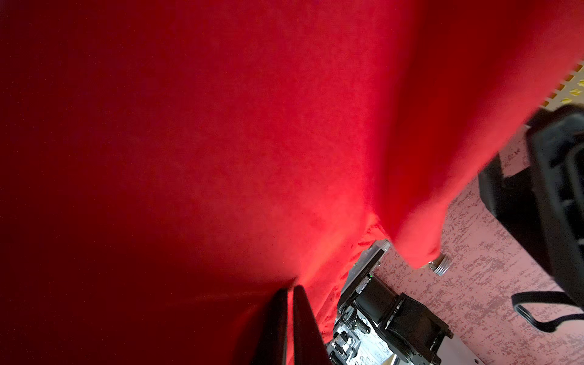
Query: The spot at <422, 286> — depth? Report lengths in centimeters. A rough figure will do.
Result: 65 centimeters
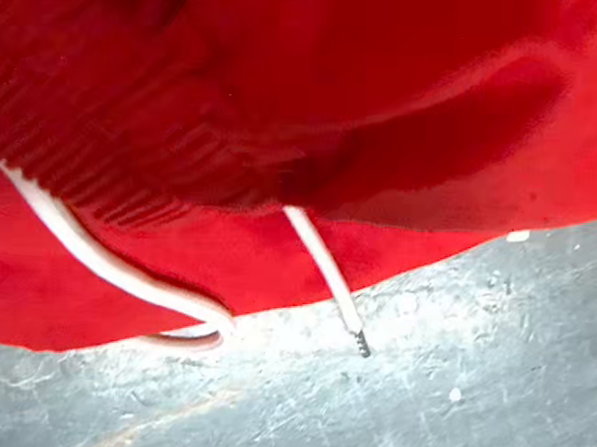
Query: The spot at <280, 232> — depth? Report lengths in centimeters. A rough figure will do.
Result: 18 centimeters
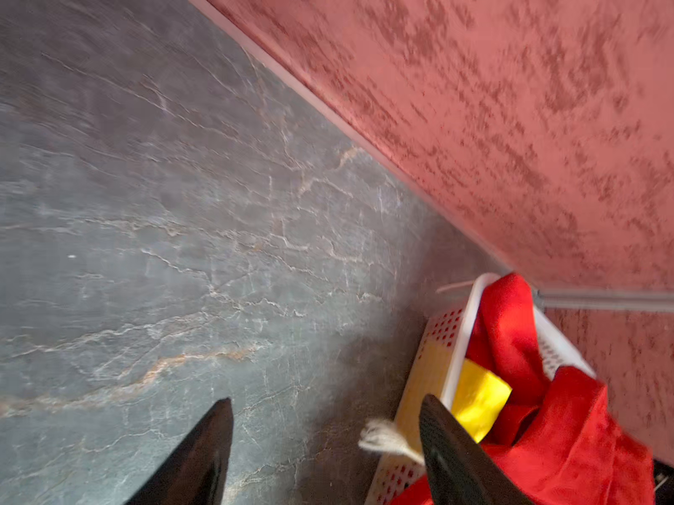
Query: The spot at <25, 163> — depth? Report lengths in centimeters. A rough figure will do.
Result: 17 centimeters
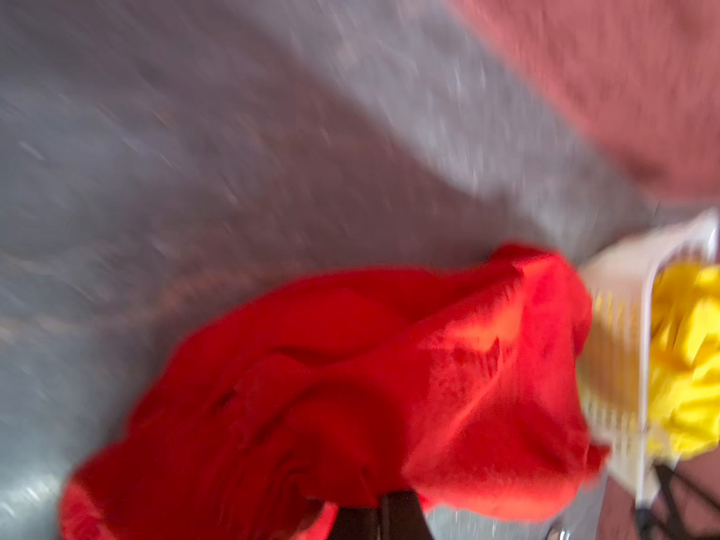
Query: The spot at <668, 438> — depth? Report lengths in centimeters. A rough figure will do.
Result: 38 centimeters
